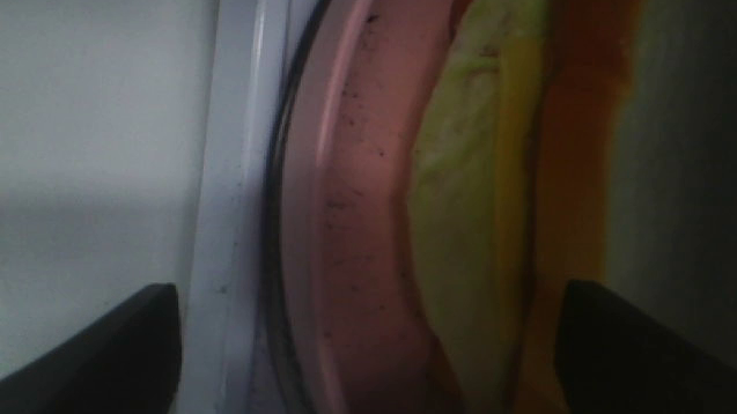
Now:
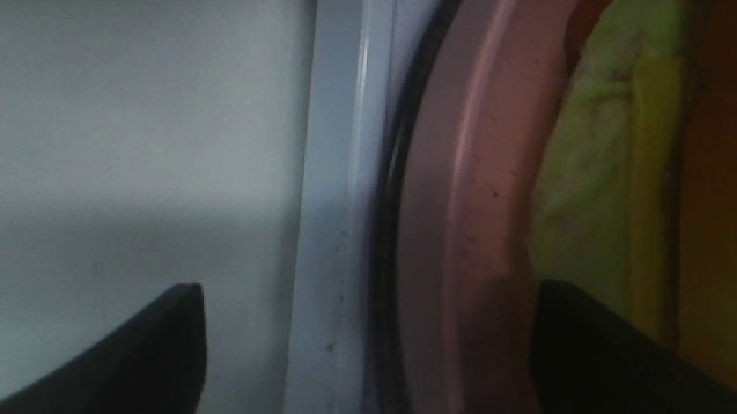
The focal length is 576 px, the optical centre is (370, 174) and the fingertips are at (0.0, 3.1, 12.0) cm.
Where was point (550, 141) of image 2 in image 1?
[427, 108]
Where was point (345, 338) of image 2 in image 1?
[238, 280]
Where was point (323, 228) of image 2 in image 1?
[220, 194]
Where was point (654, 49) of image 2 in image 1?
[521, 29]
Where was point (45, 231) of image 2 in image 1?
out of view
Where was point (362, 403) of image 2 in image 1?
[253, 341]
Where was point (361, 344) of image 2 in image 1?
[253, 284]
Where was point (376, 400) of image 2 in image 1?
[265, 336]
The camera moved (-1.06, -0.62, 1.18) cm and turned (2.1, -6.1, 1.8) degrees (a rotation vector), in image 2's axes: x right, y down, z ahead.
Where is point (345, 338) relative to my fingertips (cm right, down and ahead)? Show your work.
Same point in image 1: (238, 280)
Lens distortion: small
Without the rotation = (238, 280) rotated by (-2.1, 6.1, -1.8) degrees = (304, 303)
Parallax in x = 304 - 345 = -41 px
Pixels from centre = 304 - 370 = -66 px
Depth = (focal length * move right - pixels from centre * move ahead) / parallax = (576 * (-1.06) - (-66) * 1.18) / (-41) = (-610.56 - (-77.88)) / (-41) = -532.68 / (-41) = 13.0 cm
Right of the camera = (x - centre x) * depth / focal length = (345 - 370) * 13.0 / 576 = -0.6 cm
Down from the camera = (y - centre y) * depth / focal length = (338 - 174) * 13.0 / 576 = 3.7 cm
Offset = (right, down, depth) - fingertips = (-0.6, 3.7, 13.0) - (0.0, 3.1, 12.0) = (-0.6, 0.6, 1.0) cm
Would closing now pinch that exact spot? maybe
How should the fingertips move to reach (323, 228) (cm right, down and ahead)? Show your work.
Same point in image 1: (220, 194)
Lens distortion: small
Without the rotation = (220, 194) rotated by (-2.1, 6.1, -1.8) degrees = (285, 218)
Parallax in x = 285 - 323 = -38 px
Pixels from centre = 285 - 370 = -85 px
Depth = (focal length * move right - pixels from centre * move ahead) / parallax = (576 * (-1.06) - (-85) * 1.18) / (-38) = (-610.56 - (-100.3)) / (-38) = -510.26 / (-38) = 13.4 cm
Right of the camera = (x - centre x) * depth / focal length = (323 - 370) * 13.4 / 576 = -1.1 cm
Down from the camera = (y - centre y) * depth / focal length = (228 - 174) * 13.4 / 576 = 1.3 cm
Offset = (right, down, depth) - fingertips = (-1.1, 1.3, 13.4) - (0.0, 3.1, 12.0) = (-1.1, -1.8, 1.4) cm
Would closing now pinch that exact spot? no
